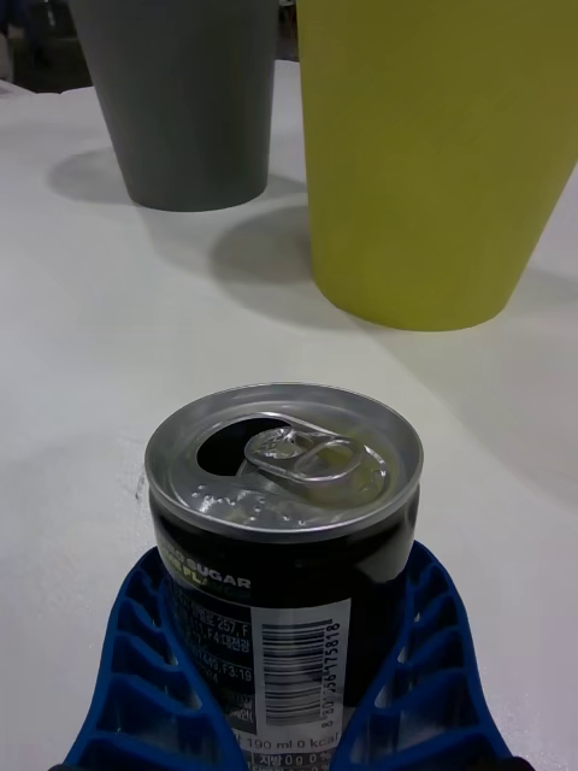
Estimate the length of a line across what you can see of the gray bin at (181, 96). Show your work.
True size ≈ 16.0 cm
Edge pixels: (100, 106), (271, 106)
Size in pixels = 271 - 100 = 171 px
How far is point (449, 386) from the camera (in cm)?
28.4
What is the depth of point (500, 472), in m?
0.236
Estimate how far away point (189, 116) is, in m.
0.412
